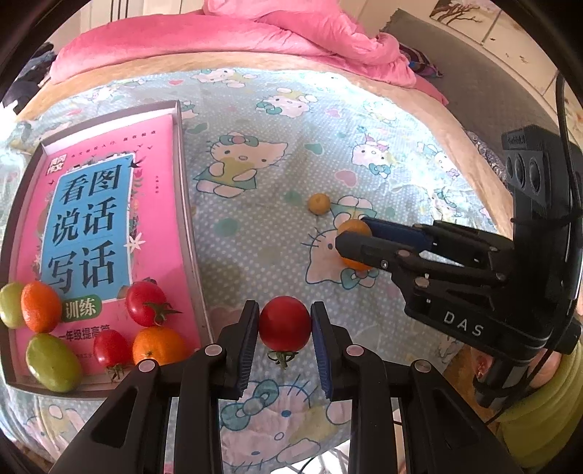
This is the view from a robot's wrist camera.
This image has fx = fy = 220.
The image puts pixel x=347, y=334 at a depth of nine centimetres.
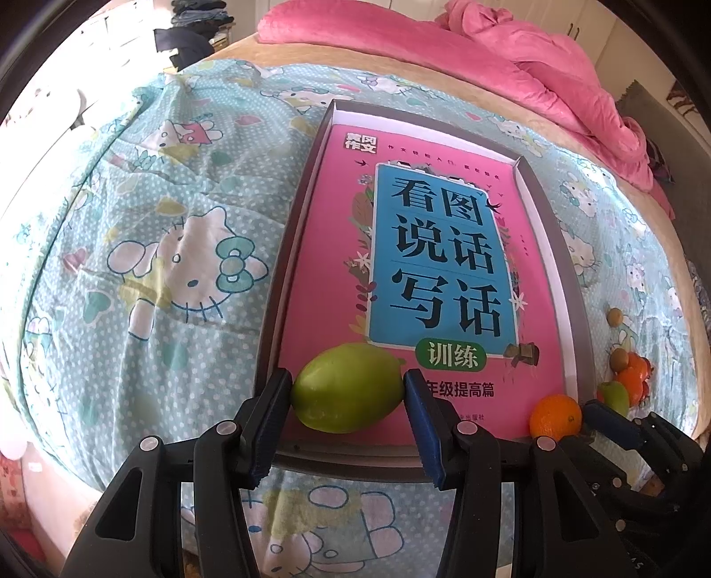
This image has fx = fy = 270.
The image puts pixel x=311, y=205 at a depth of nineteen centimetres.
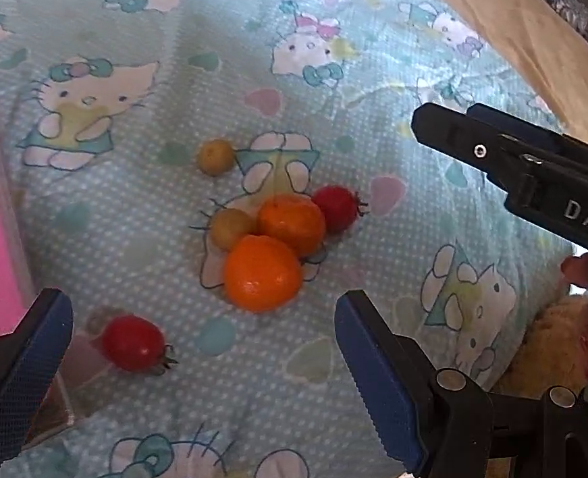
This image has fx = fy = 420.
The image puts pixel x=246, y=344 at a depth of twenty-three centimetres.
